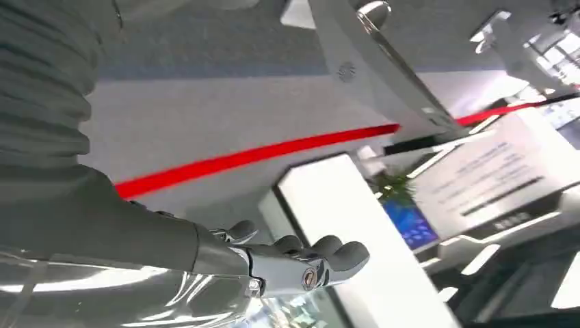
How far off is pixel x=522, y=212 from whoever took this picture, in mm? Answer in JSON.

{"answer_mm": 6014}

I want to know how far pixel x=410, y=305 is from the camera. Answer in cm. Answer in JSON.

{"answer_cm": 309.8}

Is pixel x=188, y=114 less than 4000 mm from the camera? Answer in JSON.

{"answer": true}

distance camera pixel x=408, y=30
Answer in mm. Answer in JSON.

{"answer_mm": 2296}

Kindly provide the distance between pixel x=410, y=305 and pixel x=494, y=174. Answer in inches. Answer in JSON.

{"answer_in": 183.8}

